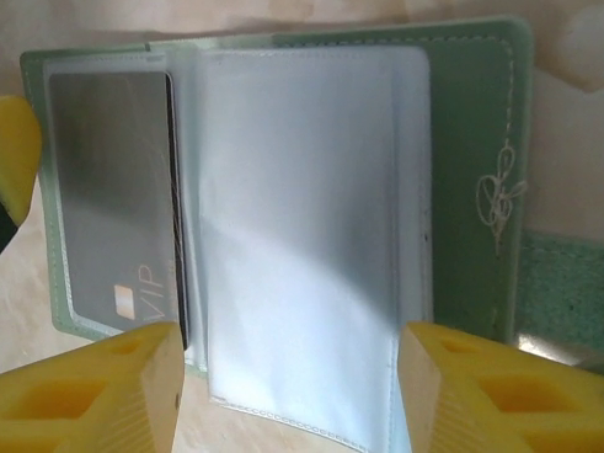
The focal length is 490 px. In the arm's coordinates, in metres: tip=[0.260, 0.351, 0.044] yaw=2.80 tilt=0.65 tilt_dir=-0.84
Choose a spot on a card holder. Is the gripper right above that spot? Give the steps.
Card holder: pixel (472, 147)
Going straight down, the gripper lands at: (350, 298)
Error right in the image ≈ 0.025 m
Error up in the image ≈ 0.037 m
Image right, in the arm's axes = (cos(yaw), sin(yaw)) = (cos(2.80), sin(2.80)) = (-0.942, 0.335)
Image up, in the arm's axes = (-sin(yaw), cos(yaw)) = (-0.335, -0.942)
Move = error right × image right + error up × image up = 0.025 × (-0.942, 0.335) + 0.037 × (-0.335, -0.942) = (-0.036, -0.026) m
New position = tip + move = (0.260, 0.351) + (-0.036, -0.026) = (0.224, 0.325) m
Distance to move = √((-0.036)² + (-0.026)²) = 0.044 m
Lined up (within 0.02 m)? 0.044 ≥ 0.02, so no
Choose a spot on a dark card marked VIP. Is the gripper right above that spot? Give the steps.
Dark card marked VIP: pixel (115, 201)
Going straight down, the gripper lands at: (350, 298)
Error right in the image ≈ -0.080 m
Error up in the image ≈ 0.014 m
Image right, in the arm's axes = (cos(yaw), sin(yaw)) = (cos(2.80), sin(2.80)) = (-0.942, 0.335)
Image up, in the arm's axes = (-sin(yaw), cos(yaw)) = (-0.335, -0.942)
Move = error right × image right + error up × image up = -0.080 × (-0.942, 0.335) + 0.014 × (-0.335, -0.942) = (0.071, -0.040) m
New position = tip + move = (0.260, 0.351) + (0.071, -0.040) = (0.331, 0.311) m
Distance to move = √(0.071² + (-0.040)²) = 0.081 m
Lined up (within 0.02 m)? 0.081 ≥ 0.02, so no
